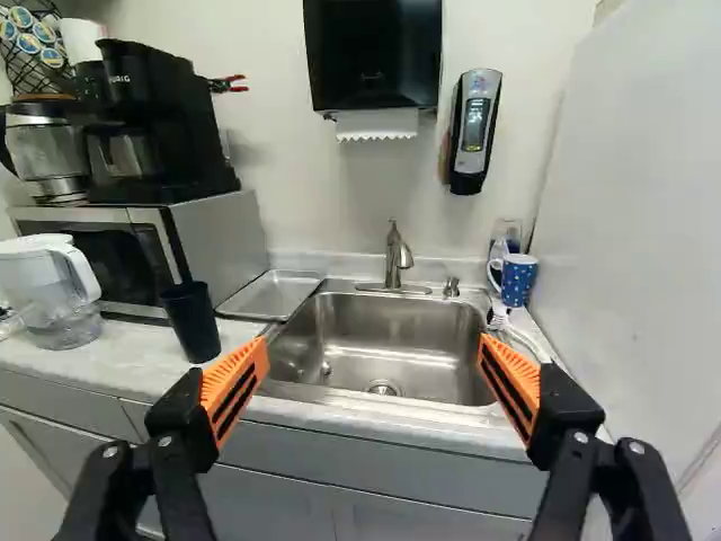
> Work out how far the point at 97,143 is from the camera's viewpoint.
The depth is 0.64 metres.
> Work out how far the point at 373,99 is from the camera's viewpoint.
The depth is 0.60 metres.
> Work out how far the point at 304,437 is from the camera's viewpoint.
The depth is 0.50 metres.
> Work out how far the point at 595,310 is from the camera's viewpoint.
The depth is 0.50 metres.
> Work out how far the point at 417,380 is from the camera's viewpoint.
The depth is 0.82 metres.
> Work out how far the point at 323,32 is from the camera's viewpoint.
The depth is 0.56 metres.
